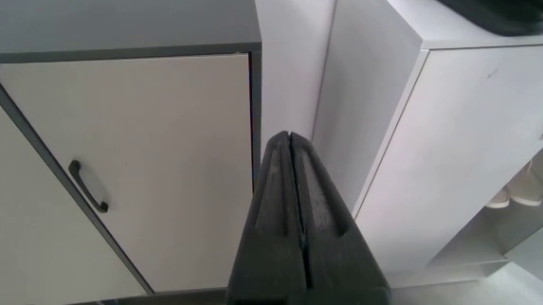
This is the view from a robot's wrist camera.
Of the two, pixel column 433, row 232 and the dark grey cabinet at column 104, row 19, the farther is pixel column 433, row 232.
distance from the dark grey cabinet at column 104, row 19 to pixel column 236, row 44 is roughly 14.5 centimetres
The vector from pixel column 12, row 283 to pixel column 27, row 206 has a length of 37.8 centimetres.
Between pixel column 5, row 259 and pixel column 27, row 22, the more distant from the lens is pixel column 5, row 259.
